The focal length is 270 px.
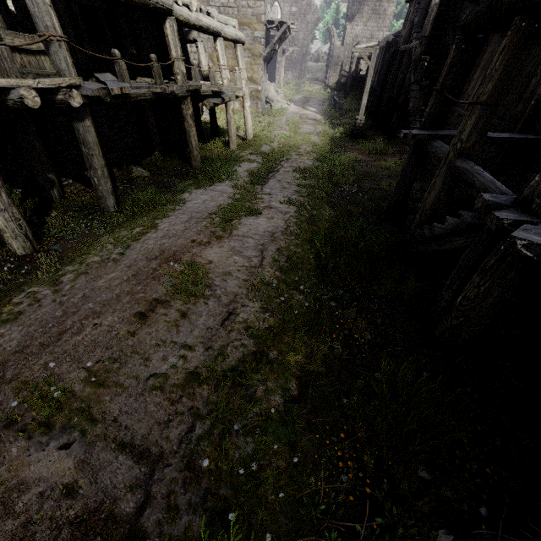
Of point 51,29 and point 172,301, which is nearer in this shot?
point 172,301

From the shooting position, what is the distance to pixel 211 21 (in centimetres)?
1103

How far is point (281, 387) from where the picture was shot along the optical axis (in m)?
3.29

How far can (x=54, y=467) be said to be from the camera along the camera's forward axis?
2457mm

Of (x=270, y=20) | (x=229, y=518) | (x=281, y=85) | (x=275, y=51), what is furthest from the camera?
(x=281, y=85)

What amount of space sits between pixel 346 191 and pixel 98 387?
9205 mm

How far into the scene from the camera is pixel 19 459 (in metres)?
2.49

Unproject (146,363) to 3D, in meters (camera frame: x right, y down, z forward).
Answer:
(-1.55, 1.17, 3.38)

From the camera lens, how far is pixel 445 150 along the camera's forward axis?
524cm

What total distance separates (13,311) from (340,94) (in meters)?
42.0

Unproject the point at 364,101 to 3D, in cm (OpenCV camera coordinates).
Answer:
(607, -1086, 1742)

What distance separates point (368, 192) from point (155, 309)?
8475 millimetres

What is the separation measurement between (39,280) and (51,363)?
2.22m

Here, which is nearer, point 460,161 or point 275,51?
point 460,161

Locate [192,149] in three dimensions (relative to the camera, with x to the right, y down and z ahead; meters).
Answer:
(-3.06, -4.74, 10.58)

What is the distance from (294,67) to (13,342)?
50.0m

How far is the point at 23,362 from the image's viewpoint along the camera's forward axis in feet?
10.7

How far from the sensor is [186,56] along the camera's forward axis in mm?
12969

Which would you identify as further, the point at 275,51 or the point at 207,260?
the point at 275,51

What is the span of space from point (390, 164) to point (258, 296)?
11.4 metres

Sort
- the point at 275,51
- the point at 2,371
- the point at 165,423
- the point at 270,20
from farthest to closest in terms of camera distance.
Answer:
the point at 275,51 → the point at 270,20 → the point at 2,371 → the point at 165,423

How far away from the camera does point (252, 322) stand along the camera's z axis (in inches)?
160

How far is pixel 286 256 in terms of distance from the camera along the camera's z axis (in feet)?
18.1
